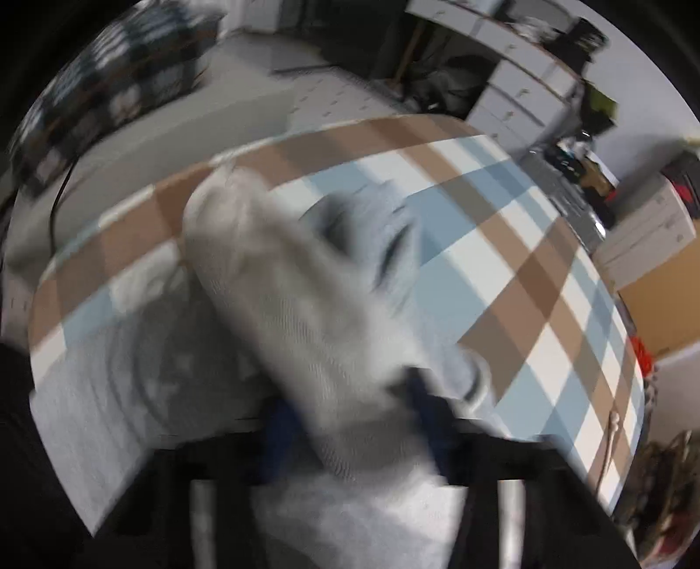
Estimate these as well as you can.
Q: Tell me the distance from the camera to pixel (434, 163). Measure in cm. Tell me briefly.
A: The depth is 29.2 centimetres.
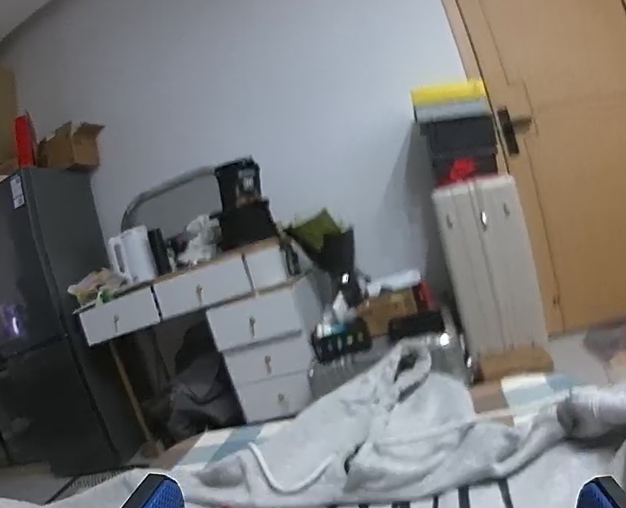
Q: Tell me the distance from the camera to pixel (611, 157). Measure in cm. Tell me briefly.
A: The depth is 172.3 centimetres.
